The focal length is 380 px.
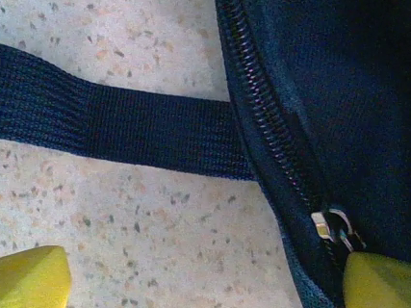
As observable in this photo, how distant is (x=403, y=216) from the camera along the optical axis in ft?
0.349

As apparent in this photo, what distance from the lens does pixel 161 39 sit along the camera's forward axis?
0.122 meters

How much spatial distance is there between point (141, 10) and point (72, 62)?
2.9 centimetres

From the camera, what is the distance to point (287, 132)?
102 mm

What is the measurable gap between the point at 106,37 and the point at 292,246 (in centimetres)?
8.8

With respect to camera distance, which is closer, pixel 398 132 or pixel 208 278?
pixel 398 132

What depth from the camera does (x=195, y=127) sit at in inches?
4.85

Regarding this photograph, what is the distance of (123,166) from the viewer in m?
0.126

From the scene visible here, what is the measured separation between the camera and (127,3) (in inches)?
4.77

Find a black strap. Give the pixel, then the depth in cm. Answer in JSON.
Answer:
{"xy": [76, 118], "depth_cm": 12.1}

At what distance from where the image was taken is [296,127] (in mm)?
105

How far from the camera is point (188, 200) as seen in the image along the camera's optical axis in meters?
0.128

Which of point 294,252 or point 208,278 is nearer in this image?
point 294,252

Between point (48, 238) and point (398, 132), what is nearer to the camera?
point (398, 132)

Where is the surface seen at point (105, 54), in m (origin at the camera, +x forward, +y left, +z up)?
(0.123, 0.033, 0.033)

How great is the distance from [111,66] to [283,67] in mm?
56

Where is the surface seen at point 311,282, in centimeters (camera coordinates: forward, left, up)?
(10.7, -3.0, -3.6)

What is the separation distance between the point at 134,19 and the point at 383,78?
8.0 cm
